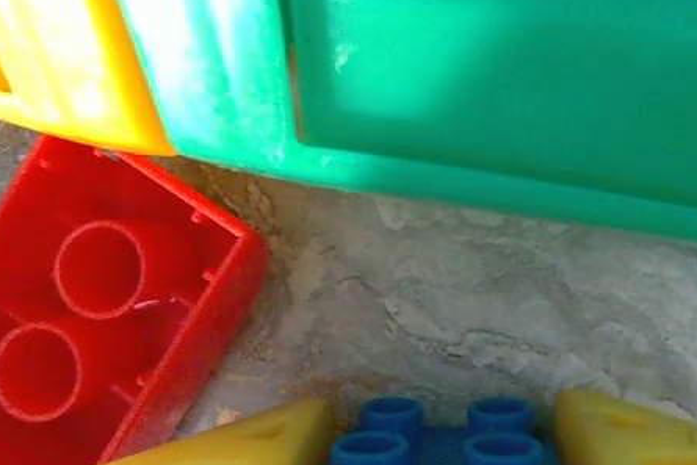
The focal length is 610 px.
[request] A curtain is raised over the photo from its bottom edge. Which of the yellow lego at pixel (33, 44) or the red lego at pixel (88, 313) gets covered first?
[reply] the red lego
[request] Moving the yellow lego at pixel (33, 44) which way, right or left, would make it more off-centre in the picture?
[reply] left
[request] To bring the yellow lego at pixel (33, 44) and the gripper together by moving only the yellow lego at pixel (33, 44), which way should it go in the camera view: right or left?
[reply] right
